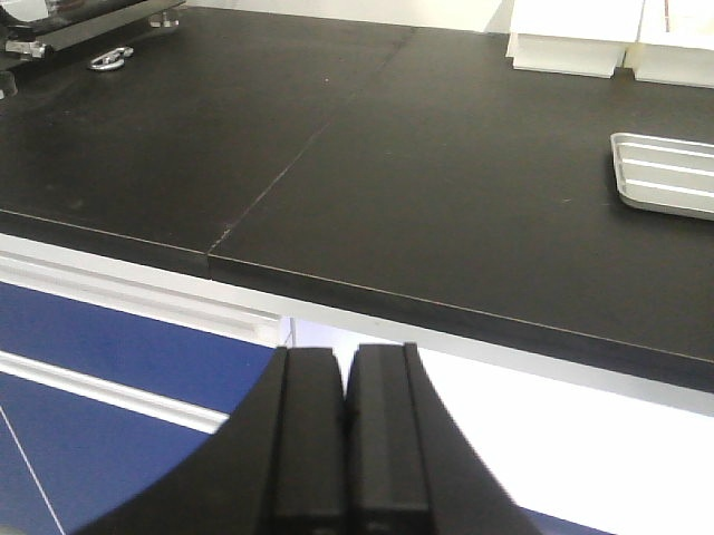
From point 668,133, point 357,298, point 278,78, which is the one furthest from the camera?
point 278,78

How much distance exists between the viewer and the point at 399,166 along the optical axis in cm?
51.8

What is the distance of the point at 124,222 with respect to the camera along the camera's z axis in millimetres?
442

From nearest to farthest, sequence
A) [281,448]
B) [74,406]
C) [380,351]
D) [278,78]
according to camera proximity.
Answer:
[281,448]
[380,351]
[74,406]
[278,78]

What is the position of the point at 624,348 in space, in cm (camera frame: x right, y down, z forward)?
(16.7, 6.2, 33.3)

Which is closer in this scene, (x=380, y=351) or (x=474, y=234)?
(x=380, y=351)

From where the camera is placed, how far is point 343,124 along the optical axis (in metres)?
0.603

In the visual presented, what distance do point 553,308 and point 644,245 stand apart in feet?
0.364

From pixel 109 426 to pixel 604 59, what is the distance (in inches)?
29.92

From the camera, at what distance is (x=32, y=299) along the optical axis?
545 millimetres

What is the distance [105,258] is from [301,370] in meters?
0.387

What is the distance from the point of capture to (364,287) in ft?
1.233

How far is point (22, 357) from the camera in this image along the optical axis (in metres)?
0.613

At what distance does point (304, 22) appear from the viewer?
3.205ft

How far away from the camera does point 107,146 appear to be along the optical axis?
556 mm

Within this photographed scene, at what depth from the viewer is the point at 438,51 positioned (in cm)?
82.7

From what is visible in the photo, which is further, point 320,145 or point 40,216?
point 320,145

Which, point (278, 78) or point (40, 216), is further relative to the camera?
point (278, 78)

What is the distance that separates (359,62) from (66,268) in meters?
0.480

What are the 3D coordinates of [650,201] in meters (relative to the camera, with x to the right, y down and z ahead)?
(0.248, -0.035, 0.452)

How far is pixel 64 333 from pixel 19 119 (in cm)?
24.7

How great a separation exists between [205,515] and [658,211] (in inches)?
18.46

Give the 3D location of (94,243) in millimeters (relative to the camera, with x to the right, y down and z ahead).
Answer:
(-200, -1, 441)
